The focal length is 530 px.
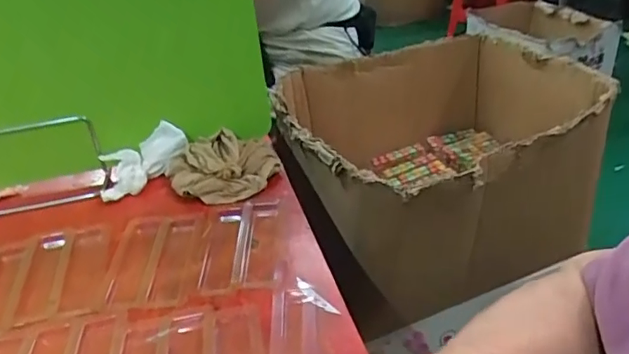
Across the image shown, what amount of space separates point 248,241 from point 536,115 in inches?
37.01

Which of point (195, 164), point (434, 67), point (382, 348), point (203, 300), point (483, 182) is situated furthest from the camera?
point (434, 67)

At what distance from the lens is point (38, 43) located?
0.826 m

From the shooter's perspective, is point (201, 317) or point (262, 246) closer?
point (201, 317)

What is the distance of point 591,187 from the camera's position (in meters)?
0.935

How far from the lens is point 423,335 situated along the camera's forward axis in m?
0.940

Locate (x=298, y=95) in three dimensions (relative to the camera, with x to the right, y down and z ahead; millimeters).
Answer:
(-32, -166, 1081)

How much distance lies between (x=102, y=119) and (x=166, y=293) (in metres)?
0.546

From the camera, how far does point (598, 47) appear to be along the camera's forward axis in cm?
211.4

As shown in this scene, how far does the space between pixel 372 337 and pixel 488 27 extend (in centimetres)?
154.7

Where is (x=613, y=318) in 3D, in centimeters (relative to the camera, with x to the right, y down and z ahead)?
(17.5, 8.3, 31.1)

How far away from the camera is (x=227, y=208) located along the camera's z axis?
59.3cm

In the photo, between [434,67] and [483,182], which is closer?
[483,182]

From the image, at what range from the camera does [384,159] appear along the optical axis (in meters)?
1.120

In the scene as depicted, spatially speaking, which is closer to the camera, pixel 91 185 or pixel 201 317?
pixel 201 317

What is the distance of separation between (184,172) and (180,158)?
0.025 meters

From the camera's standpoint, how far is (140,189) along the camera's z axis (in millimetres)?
638

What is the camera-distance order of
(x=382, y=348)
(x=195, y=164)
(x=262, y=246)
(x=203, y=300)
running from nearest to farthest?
(x=203, y=300) < (x=262, y=246) < (x=195, y=164) < (x=382, y=348)

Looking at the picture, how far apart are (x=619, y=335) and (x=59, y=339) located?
0.423m

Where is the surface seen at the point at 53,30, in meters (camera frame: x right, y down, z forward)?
(-0.395, -0.222, 0.805)

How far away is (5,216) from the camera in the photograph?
62.5cm

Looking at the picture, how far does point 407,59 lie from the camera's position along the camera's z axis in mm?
1028

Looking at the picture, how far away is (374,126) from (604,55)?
4.594 ft
